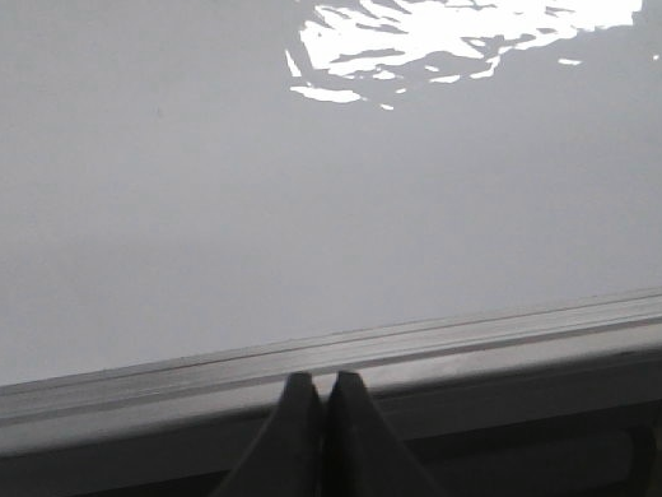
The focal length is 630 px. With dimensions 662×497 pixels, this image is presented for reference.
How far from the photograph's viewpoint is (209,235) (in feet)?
0.639

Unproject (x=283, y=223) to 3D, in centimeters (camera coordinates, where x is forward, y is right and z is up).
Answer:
(19.6, -1.5, 0.8)

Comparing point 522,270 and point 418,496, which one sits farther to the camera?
point 522,270

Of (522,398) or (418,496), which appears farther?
(522,398)

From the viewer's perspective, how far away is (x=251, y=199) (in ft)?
0.646

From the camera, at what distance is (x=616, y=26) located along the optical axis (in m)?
0.210

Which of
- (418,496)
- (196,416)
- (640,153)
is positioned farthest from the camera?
(640,153)

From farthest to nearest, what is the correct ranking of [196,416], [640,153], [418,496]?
[640,153]
[196,416]
[418,496]

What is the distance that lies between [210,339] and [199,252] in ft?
0.088

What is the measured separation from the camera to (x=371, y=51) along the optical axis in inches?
8.14

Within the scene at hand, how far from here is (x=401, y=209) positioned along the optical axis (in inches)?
7.76

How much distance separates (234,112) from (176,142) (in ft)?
0.069

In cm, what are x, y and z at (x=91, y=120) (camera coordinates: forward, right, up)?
(20.0, -7.7, 4.1)

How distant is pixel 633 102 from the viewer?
0.205 metres

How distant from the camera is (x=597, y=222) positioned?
0.197 m

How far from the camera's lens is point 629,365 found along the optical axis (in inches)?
7.41

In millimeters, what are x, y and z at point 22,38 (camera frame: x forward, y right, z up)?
(204, -101, 68)

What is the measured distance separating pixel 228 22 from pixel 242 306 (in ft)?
0.308

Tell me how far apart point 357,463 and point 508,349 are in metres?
0.118

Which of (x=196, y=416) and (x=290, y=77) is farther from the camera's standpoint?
(x=290, y=77)

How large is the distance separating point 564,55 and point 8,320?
0.636ft

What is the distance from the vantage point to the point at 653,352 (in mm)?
190

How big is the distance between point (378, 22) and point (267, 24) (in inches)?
1.45
